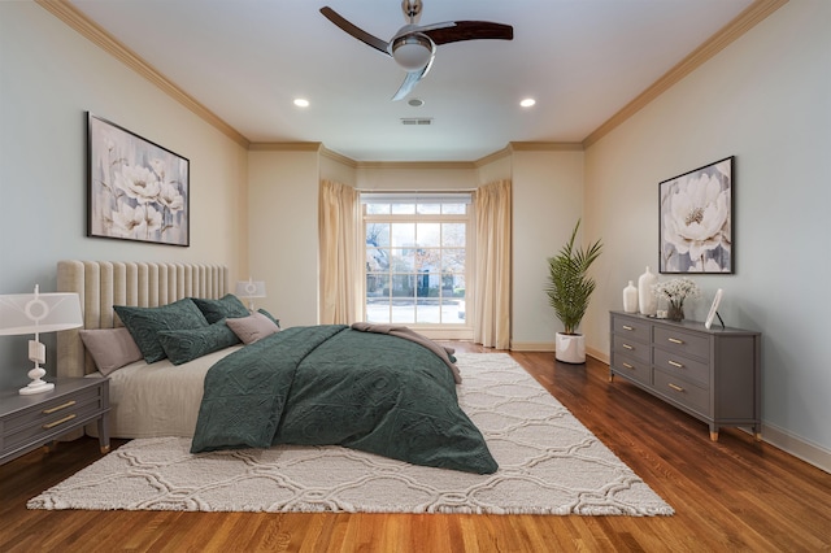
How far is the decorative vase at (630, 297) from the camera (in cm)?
356.4
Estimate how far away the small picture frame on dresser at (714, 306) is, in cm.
254.1
